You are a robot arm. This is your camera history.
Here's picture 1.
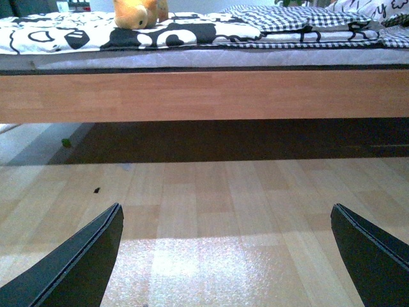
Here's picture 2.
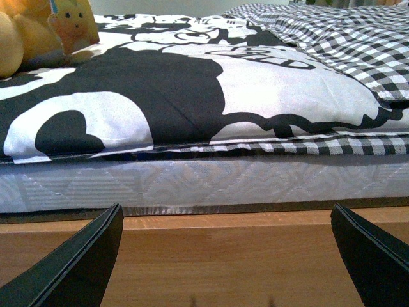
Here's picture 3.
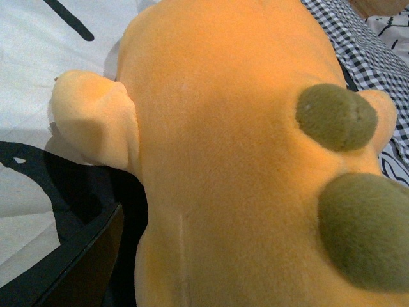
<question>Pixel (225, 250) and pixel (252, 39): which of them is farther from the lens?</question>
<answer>Pixel (252, 39).</answer>
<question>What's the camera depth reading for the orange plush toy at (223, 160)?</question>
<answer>7.2 centimetres.</answer>
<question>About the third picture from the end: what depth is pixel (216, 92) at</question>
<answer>83.7 centimetres.</answer>
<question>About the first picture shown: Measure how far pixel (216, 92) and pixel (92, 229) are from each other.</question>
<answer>79.2 centimetres.</answer>
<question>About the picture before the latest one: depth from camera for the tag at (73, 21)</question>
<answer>30.6 centimetres.</answer>
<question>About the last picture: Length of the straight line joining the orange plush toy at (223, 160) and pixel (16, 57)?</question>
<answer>15.7 centimetres.</answer>
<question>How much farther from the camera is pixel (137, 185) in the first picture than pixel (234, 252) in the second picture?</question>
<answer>72.1 centimetres.</answer>
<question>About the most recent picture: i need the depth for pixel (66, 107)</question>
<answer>11.4 centimetres.</answer>
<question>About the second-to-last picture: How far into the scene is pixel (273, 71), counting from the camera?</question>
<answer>26.3 centimetres.</answer>
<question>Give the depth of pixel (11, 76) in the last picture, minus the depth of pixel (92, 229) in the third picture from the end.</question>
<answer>6.1 centimetres.</answer>
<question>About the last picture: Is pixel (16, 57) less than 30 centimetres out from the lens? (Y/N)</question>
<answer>Y.</answer>
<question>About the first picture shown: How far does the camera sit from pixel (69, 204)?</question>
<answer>88.7 centimetres.</answer>
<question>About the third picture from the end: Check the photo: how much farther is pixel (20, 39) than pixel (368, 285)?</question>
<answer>71.0 centimetres.</answer>
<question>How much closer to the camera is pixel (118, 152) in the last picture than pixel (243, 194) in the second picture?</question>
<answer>14.0 centimetres.</answer>
